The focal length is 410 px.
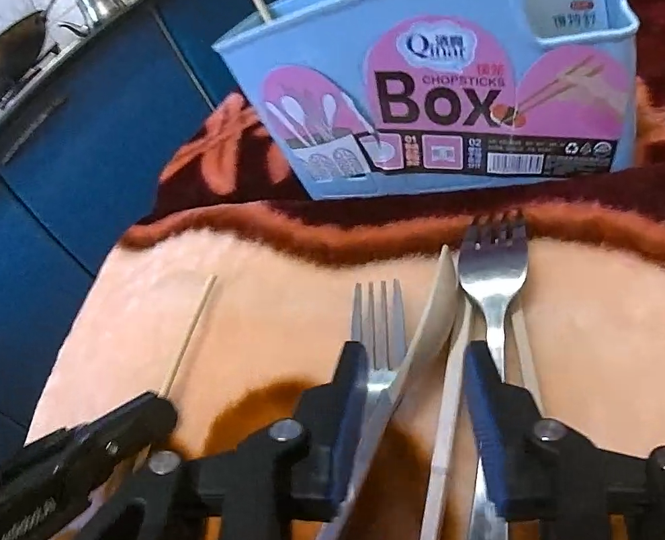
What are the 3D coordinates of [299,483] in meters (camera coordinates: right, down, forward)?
(-0.008, 0.043, 0.075)

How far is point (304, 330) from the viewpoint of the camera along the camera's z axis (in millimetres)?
179

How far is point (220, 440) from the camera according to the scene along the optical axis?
16.5 cm

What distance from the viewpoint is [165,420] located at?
0.175 metres

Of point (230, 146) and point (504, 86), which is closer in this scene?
point (504, 86)

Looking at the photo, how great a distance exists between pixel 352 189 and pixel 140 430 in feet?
0.541

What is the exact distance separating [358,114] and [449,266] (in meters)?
0.082

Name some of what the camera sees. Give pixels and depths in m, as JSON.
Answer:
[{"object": "blue kitchen counter", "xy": [74, 132], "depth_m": 0.574}]

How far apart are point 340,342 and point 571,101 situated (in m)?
0.137

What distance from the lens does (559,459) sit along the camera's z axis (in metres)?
0.064

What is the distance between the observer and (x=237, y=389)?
177 mm

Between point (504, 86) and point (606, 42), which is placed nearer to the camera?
point (606, 42)

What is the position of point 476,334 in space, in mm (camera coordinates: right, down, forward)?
(49, 23, 134)

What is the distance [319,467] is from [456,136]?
0.147 metres

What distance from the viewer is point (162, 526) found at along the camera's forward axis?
58 millimetres

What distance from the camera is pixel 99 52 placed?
0.542 m

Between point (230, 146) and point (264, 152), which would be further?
point (230, 146)

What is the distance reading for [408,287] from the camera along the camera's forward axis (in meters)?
0.167
